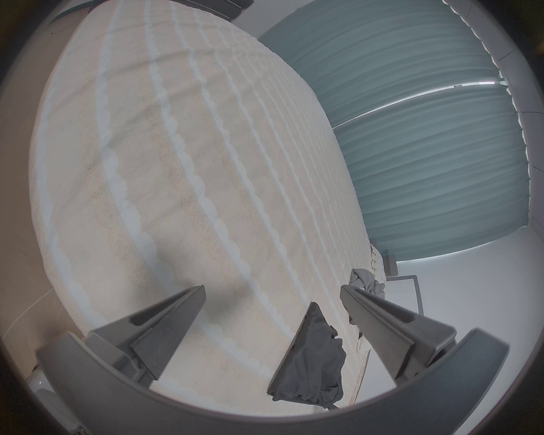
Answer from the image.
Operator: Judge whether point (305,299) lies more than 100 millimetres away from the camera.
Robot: yes
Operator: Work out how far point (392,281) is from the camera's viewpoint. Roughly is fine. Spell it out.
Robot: one thousand one hundred eighty-nine millimetres
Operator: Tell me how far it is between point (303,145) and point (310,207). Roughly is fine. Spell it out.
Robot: two hundred eight millimetres
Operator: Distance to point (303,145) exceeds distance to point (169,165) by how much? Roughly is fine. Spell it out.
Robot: two hundred ninety millimetres
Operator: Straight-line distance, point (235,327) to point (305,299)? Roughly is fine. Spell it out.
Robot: one hundred sixty-five millimetres
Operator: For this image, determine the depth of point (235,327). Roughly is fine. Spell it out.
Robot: one hundred forty-eight millimetres
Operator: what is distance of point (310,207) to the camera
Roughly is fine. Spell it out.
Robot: three hundred fifty-six millimetres
